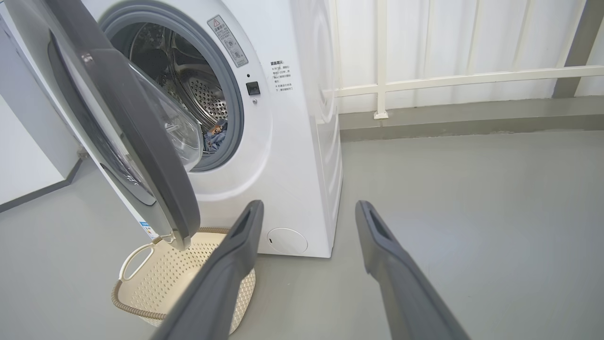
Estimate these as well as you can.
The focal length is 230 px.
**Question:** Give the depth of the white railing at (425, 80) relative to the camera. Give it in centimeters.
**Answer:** 107 cm

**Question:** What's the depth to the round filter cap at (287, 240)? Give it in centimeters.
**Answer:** 57 cm

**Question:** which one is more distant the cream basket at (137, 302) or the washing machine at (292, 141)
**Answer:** The cream basket

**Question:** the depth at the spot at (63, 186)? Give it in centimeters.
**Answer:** 130 cm

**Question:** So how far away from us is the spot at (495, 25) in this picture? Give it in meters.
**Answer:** 0.94 m

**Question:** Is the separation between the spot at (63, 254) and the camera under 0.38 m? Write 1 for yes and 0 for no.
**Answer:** 0

